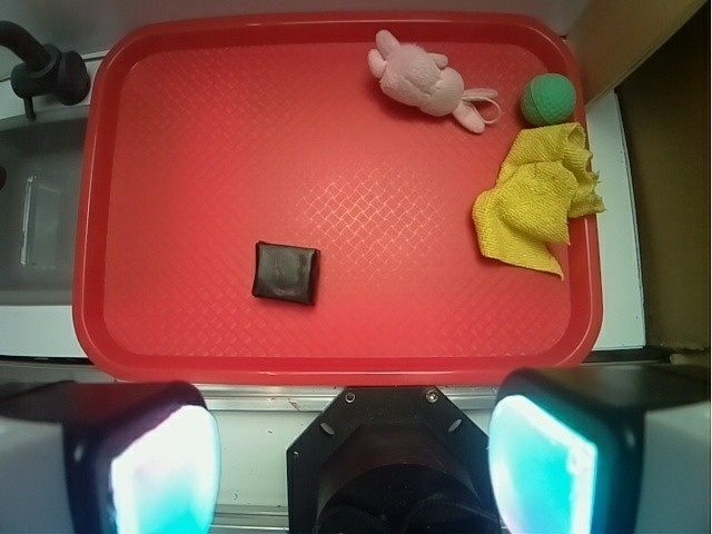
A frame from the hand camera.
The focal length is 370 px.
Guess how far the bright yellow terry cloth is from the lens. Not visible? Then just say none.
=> Estimated at 26.5 centimetres.
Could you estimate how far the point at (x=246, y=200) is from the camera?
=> I'd estimate 29.9 centimetres.
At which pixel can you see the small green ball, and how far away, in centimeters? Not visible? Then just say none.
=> (x=546, y=98), 26.7 centimetres
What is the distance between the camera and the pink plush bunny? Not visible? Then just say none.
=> The depth is 27.1 centimetres.
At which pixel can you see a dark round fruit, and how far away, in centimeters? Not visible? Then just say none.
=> none
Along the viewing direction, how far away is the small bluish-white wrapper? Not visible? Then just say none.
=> none
